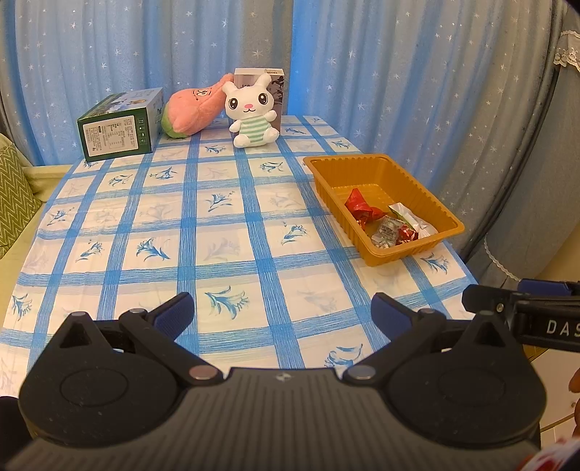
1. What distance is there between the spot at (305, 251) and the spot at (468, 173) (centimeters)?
My estimate is 113.5 centimeters.
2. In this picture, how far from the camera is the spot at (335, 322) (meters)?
I'd say 0.341 meters.
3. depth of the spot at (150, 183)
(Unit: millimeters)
537 millimeters.
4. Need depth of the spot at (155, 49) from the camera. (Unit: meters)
Somewhere near 0.772 meters.
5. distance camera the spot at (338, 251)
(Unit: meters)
0.442 meters, roughly.
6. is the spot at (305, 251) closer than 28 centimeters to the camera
no
